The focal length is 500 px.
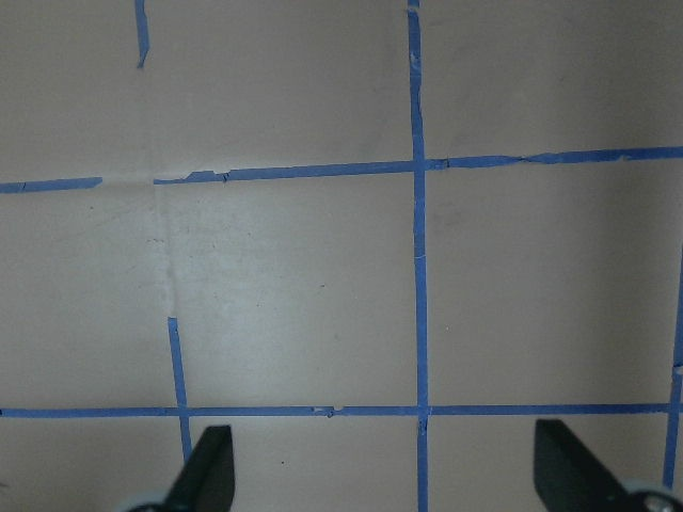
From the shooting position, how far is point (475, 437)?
1.620 feet

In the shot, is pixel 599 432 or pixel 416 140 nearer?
pixel 416 140

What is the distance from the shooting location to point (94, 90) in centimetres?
46.0

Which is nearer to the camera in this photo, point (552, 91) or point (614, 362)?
point (552, 91)

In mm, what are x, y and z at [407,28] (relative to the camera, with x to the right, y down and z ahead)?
(55, -196, 427)

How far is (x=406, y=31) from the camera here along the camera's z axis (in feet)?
1.404

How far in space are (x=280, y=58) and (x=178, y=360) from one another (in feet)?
1.015

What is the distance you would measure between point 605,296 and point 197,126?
407mm

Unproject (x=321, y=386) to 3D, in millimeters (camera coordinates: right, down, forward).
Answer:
(-22, 131, 497)

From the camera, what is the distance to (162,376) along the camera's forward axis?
51.0 centimetres

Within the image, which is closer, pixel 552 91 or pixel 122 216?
pixel 552 91

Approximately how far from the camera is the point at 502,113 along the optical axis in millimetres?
434

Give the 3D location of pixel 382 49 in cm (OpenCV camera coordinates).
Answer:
(3.4, -18.0, 43.2)

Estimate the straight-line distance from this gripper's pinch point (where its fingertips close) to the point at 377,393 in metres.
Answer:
0.343

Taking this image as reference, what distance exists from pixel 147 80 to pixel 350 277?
0.856 ft

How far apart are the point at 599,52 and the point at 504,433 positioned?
14.17 inches

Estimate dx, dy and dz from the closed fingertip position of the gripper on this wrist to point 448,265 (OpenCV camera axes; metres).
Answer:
(0.086, -0.049, 0.303)

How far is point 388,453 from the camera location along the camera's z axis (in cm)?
50.5

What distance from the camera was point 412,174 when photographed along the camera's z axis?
0.450 m

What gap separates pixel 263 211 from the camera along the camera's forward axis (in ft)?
1.537

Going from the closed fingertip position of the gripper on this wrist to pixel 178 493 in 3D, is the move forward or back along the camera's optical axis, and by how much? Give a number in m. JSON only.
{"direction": "back", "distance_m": 0.049}

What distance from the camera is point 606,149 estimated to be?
432 mm

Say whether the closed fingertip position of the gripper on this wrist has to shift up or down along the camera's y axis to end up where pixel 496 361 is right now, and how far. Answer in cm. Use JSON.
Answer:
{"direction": "down", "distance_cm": 4.3}

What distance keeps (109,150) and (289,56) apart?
7.60 inches

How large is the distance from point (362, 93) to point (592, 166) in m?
0.213
